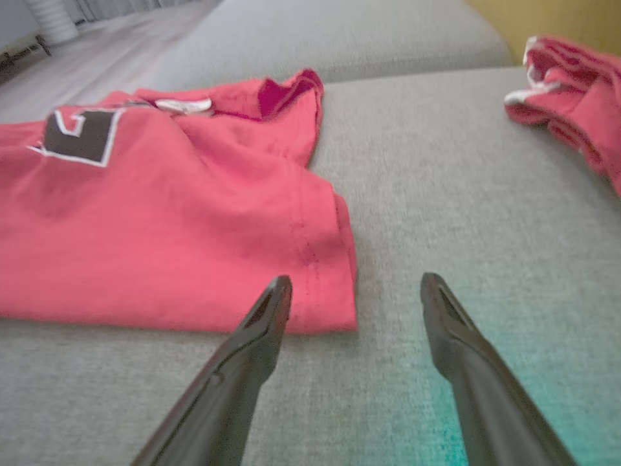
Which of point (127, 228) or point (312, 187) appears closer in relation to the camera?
point (312, 187)

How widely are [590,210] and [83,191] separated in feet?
0.836

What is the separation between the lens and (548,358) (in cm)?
9.1

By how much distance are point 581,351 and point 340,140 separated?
0.163m

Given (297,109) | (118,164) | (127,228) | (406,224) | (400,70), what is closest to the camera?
(406,224)

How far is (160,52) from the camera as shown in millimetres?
1991

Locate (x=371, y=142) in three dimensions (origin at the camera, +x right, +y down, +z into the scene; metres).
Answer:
(0.037, -0.055, 0.196)

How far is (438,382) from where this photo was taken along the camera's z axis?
94 mm

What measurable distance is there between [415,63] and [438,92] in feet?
0.734

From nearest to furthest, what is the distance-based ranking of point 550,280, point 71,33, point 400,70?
point 550,280 < point 400,70 < point 71,33

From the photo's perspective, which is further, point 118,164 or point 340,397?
point 118,164

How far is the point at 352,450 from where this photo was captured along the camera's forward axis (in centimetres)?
8.7

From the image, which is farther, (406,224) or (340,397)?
(406,224)

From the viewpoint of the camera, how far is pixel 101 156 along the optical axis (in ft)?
0.636

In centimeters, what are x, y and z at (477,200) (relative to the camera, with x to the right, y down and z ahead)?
(7.9, -1.6, 14.4)

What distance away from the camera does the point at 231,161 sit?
0.549 feet

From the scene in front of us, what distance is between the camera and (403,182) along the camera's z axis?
0.162 metres

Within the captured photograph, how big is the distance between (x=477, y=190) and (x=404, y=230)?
4.5cm

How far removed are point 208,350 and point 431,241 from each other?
0.098 metres

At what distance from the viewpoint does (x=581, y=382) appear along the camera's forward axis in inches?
3.34

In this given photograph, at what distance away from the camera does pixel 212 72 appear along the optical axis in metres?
0.477

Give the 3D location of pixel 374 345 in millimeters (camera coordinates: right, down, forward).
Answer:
(22, 39, 106)
